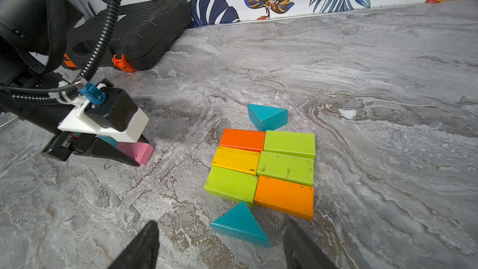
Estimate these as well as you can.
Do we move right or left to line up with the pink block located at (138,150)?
left

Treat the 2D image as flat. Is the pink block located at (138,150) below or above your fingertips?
above

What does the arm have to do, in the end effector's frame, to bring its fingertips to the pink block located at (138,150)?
left 131 mm; down 70 mm; forward 174 mm

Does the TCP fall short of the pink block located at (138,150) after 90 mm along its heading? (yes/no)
yes

